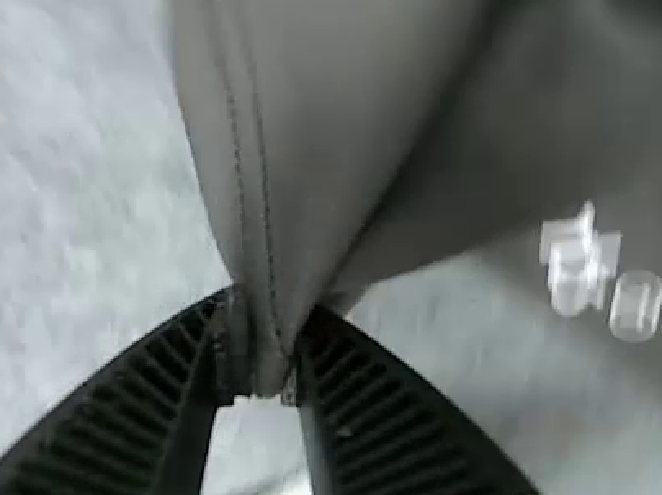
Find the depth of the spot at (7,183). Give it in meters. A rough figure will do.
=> 0.19 m
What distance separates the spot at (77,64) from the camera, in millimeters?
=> 171 mm
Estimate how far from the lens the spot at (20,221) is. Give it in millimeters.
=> 194 mm
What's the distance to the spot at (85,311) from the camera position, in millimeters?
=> 212 mm
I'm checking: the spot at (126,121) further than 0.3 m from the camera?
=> no
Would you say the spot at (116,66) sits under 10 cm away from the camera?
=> no
